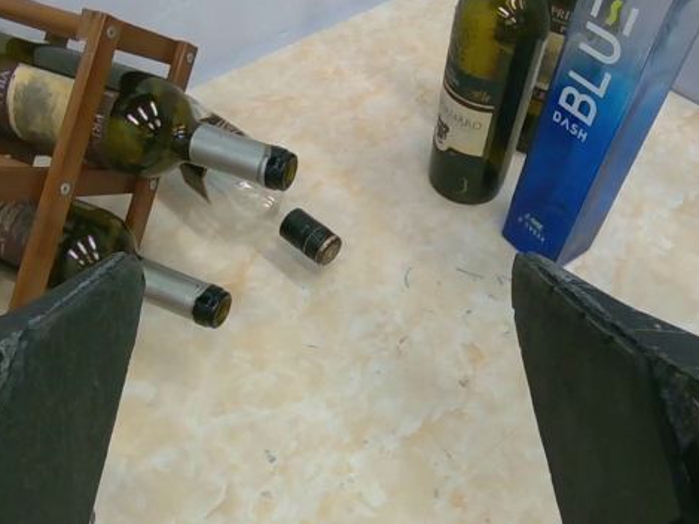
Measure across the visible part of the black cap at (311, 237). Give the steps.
True size ≈ 5.4 cm
Edge pixels: (285, 217), (335, 256)
Size in the image = sqrt((335 - 285)^2 + (256 - 217)^2) = 63 px
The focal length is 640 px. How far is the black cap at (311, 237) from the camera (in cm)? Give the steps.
Depth = focal length * true size / size in the image = 640 * 5.4 / 63 = 54.9 cm
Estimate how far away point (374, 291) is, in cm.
54.6
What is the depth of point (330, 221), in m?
0.598
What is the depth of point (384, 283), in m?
0.550
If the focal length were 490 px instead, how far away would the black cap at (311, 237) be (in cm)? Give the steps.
Depth = focal length * true size / size in the image = 490 * 5.4 / 63 = 42.0 cm
